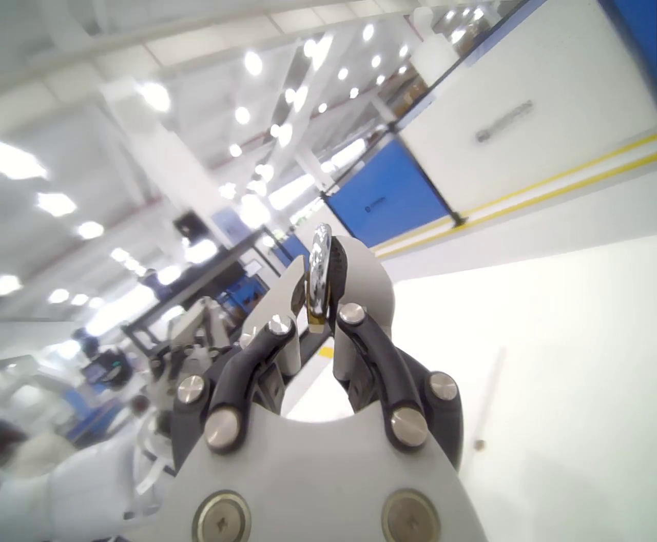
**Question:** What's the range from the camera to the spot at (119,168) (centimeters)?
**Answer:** 332.1

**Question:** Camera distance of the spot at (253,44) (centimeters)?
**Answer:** 270.5

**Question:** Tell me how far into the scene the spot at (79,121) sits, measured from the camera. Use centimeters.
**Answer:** 244.5

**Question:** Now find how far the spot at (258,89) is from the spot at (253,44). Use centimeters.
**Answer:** 108.6

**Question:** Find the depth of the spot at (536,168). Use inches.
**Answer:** 67.2

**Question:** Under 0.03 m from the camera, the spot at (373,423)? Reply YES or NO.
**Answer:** NO

